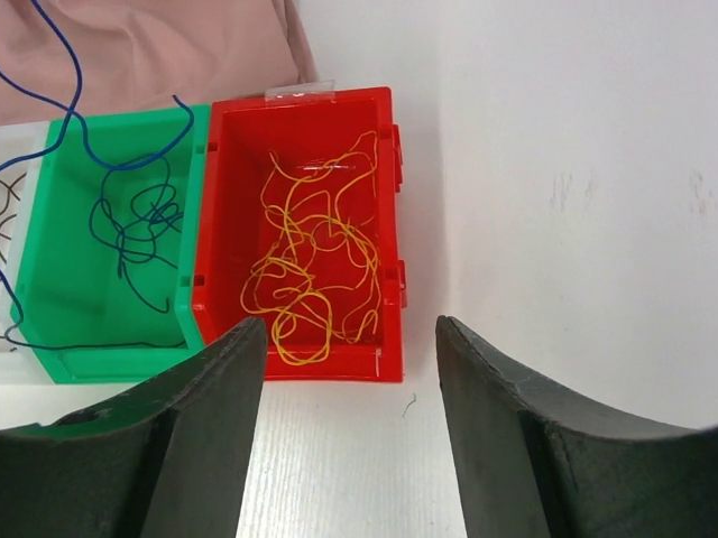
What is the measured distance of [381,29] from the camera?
1.363 feet

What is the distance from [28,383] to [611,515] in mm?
391

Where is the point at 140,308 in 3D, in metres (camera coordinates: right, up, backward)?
(-0.167, -0.031, -0.368)

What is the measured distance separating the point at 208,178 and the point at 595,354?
27.2 cm

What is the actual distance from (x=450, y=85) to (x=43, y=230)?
0.32m

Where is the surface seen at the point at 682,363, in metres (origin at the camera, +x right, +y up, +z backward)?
(0.204, -0.060, -0.305)

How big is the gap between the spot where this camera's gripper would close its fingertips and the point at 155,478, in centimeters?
8.6

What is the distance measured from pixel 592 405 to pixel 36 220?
0.35 m

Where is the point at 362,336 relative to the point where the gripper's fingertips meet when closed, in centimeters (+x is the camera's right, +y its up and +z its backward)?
(0.6, -2.9, -17.8)

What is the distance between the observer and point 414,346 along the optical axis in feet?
1.09

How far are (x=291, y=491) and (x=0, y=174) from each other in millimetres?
325

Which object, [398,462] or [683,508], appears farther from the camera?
[398,462]

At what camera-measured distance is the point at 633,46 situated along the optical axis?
375 mm

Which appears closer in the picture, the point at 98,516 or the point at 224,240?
the point at 98,516

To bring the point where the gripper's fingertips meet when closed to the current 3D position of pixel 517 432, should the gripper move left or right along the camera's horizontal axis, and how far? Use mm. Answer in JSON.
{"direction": "right", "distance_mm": 28}

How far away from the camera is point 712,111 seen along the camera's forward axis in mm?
351

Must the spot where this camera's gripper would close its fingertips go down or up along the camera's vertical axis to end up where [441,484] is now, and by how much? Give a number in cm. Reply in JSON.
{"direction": "down", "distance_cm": 11.9}

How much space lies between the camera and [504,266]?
1.115ft

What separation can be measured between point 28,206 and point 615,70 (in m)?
0.43

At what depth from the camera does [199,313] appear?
0.922ft

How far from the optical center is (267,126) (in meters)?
0.33

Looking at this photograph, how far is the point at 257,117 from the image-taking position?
31.9cm

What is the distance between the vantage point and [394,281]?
10.57 inches

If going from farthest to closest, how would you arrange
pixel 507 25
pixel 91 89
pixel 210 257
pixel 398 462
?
1. pixel 91 89
2. pixel 507 25
3. pixel 398 462
4. pixel 210 257

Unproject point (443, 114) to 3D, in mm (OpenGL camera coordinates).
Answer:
(66, 121, -382)

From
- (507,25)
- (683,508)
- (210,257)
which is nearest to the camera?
(683,508)

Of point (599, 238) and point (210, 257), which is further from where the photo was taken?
point (599, 238)
